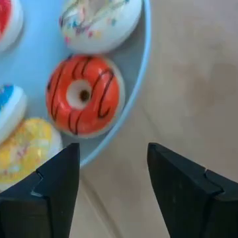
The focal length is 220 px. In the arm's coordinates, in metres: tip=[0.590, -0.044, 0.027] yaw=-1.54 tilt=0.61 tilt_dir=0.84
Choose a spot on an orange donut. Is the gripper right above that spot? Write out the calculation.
Orange donut: at (83, 94)
Going straight down, the gripper lands at: (133, 150)
Offset right in the picture: about -0.026 m
Offset up in the picture: about 0.034 m
Picture right, in the arm's axes = (cos(yaw), sin(yaw)) = (cos(-1.54), sin(-1.54)) = (0.031, -1.000)
Picture up, in the arm's axes = (-sin(yaw), cos(yaw)) = (1.000, 0.031)
Move = offset right * picture right + offset up * picture up = -0.026 * (0.031, -1.000) + 0.034 * (1.000, 0.031) = (0.033, 0.027) m
Goal = tip + move = (0.590, -0.044) + (0.033, 0.027) = (0.623, -0.017) m
Distance to move = sqrt(0.033^2 + 0.027^2) = 0.043 m
Lined up (within 0.02 m)? 0.043 >= 0.02, so no
